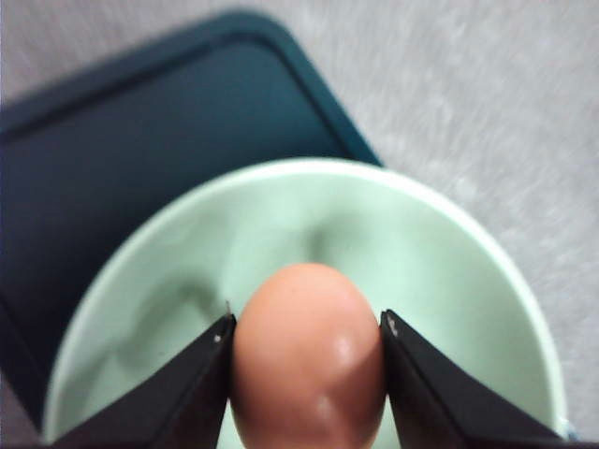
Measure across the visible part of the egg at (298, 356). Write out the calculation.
Physical span: about 3.9 cm
Endpoints: (232, 356), (382, 356)
Span in pixels = 382 - 232 = 150 px
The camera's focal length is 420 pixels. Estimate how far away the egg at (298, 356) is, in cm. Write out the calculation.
Depth = focal length * physical span / span in pixels = 420 * 3.9 / 150 = 10.9 cm
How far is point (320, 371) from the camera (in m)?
0.101
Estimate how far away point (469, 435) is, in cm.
7.1
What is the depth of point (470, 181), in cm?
20.8
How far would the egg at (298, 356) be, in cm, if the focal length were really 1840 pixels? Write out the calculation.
Depth = focal length * physical span / span in pixels = 1840 * 3.9 / 150 = 47.8 cm
